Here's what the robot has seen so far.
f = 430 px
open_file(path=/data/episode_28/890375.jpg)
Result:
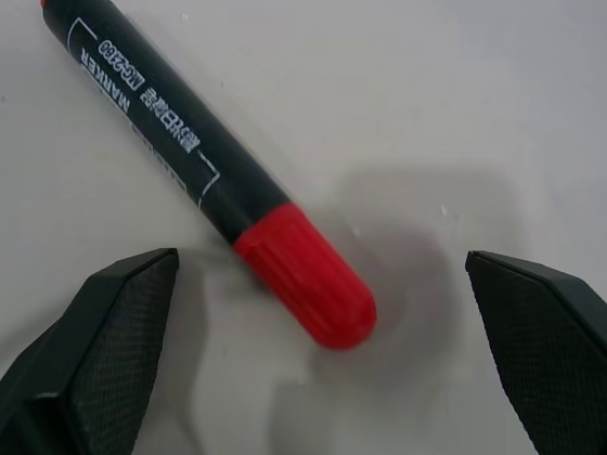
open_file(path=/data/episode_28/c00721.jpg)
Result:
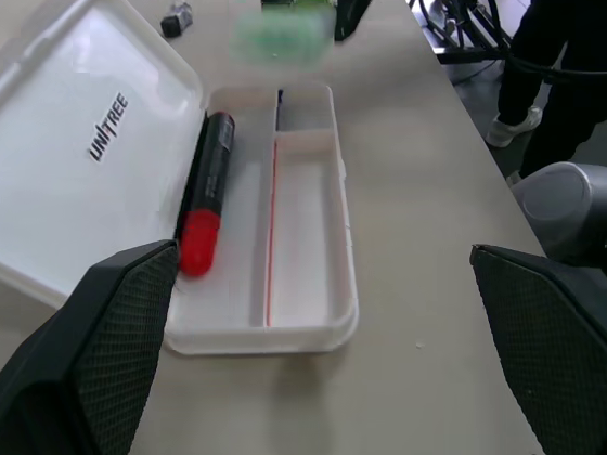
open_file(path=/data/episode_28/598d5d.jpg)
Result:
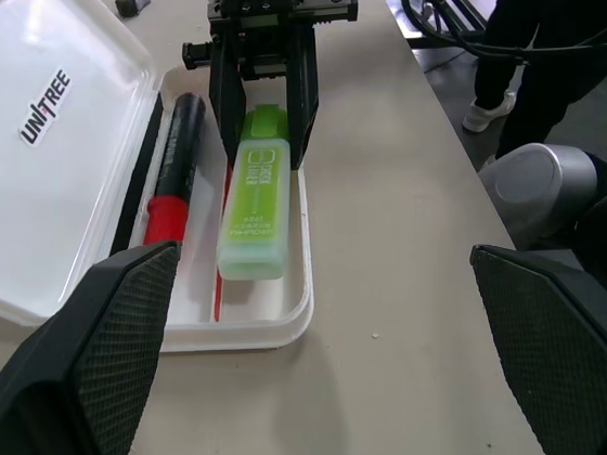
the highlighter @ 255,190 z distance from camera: 17 centimeters
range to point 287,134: 20 centimeters
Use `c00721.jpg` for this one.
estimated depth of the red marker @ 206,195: 21 centimeters
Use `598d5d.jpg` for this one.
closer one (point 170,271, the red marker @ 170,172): point 170,271
